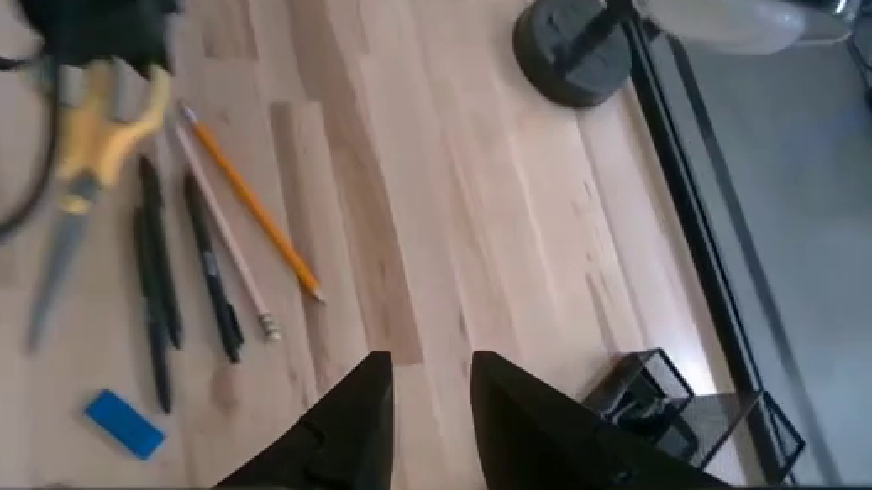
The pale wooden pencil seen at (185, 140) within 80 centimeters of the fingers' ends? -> yes
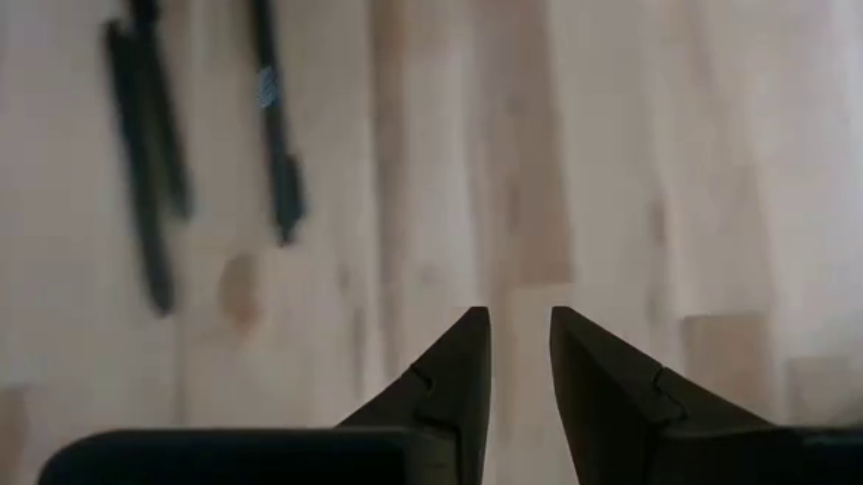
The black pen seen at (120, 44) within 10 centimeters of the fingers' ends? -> no
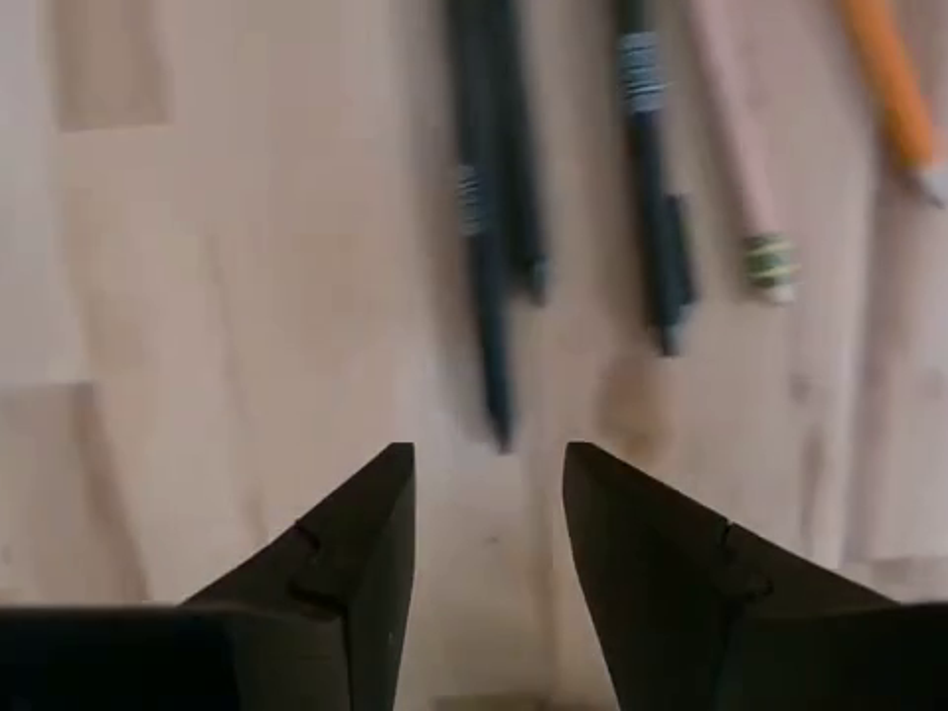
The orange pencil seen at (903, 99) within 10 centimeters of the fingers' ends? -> no
